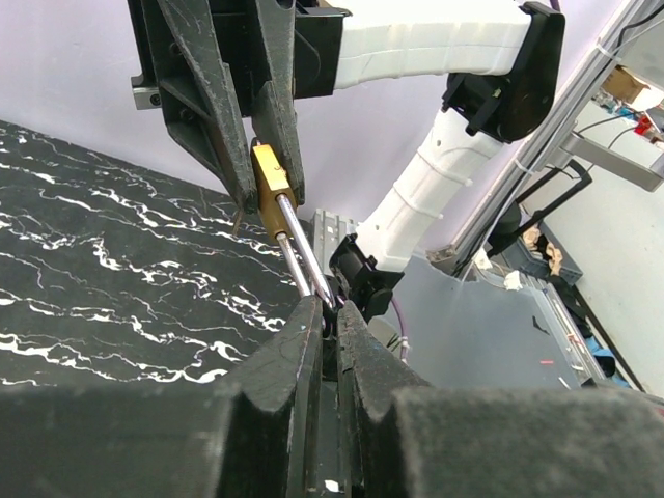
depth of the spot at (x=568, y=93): 70.6 cm
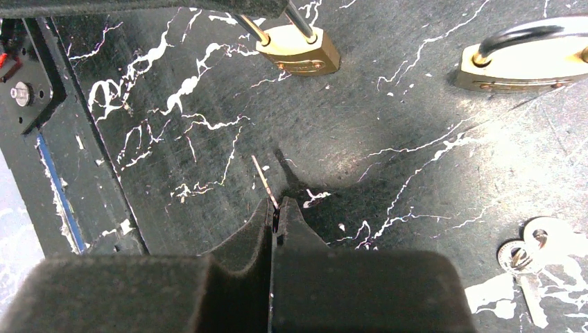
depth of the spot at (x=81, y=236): 24.2 cm
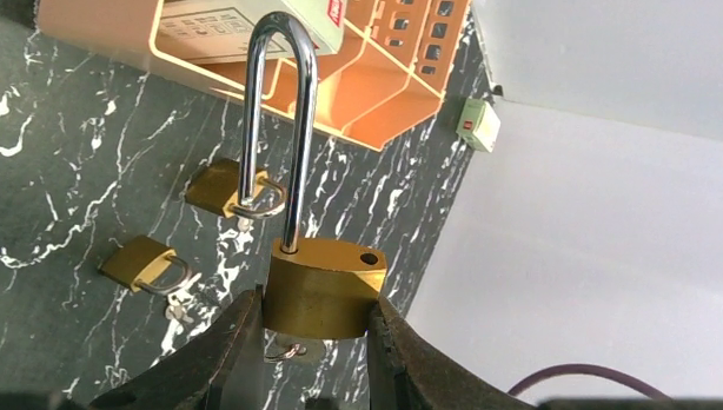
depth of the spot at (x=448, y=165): 83.3 cm
